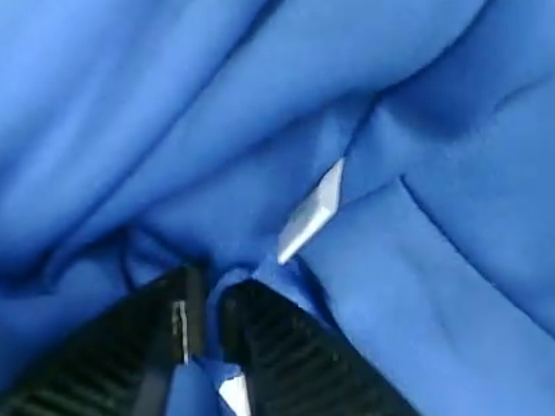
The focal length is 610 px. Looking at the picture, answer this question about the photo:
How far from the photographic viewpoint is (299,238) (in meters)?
0.134

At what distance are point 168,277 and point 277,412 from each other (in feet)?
0.147

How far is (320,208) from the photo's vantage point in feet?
0.436

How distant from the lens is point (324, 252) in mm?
136

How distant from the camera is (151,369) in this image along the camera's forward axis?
0.101m

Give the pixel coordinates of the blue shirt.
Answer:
(208, 106)

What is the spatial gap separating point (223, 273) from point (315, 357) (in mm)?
38

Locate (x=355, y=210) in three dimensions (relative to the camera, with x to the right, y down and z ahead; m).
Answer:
(0.017, 0.000, 0.137)

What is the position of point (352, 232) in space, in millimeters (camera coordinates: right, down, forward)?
(17, 6, 136)

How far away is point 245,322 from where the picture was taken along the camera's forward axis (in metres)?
0.113

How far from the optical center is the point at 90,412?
0.286ft

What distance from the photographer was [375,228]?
13.7cm

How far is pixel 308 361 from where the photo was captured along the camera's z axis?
3.96 inches
